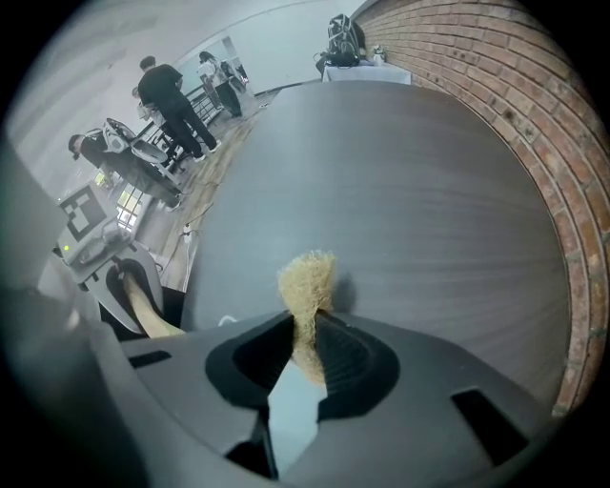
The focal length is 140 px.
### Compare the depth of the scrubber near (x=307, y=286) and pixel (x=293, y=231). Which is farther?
pixel (x=293, y=231)

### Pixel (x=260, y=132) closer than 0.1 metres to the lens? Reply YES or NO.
NO

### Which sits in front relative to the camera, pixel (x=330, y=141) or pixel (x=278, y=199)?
pixel (x=278, y=199)

